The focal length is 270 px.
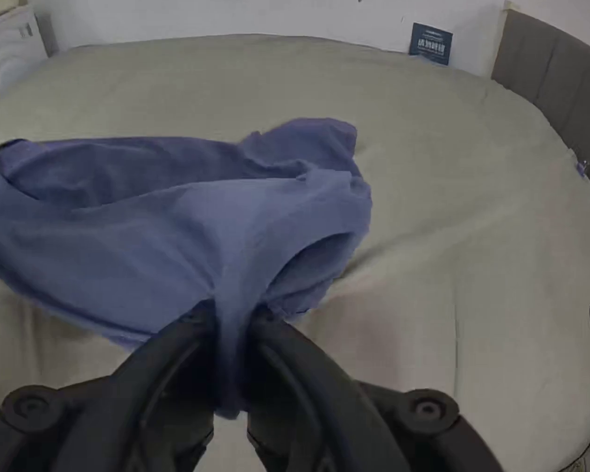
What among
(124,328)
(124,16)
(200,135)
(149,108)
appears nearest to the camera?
(124,328)

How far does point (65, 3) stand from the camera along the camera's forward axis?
1.942 feet

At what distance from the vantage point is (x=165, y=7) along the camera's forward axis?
2.334ft

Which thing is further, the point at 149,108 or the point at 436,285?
the point at 149,108

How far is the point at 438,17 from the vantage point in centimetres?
68.8

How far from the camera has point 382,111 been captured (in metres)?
0.423

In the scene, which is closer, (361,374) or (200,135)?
(361,374)

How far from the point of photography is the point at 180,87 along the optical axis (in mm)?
431

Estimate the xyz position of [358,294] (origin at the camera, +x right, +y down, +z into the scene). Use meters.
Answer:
(0.057, 0.052, 0.233)

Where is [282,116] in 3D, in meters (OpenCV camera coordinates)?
(-0.015, -0.185, 0.383)

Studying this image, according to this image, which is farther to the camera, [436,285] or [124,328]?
[436,285]

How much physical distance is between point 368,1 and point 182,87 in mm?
792

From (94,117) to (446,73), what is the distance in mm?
971

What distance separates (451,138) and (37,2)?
1.980m

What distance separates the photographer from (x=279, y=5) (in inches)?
28.52

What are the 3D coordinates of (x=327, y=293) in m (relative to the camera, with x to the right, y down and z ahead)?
(0.030, 0.050, 0.231)

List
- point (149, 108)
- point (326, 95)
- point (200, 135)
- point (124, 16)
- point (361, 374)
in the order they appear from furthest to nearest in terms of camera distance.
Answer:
point (124, 16) > point (326, 95) > point (149, 108) > point (200, 135) > point (361, 374)

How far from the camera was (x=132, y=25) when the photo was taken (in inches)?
30.10

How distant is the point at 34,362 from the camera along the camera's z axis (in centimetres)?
14.6

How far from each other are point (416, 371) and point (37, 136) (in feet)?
2.174

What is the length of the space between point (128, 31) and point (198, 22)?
1.264 feet

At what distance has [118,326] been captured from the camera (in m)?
0.163

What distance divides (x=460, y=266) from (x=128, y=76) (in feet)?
2.457
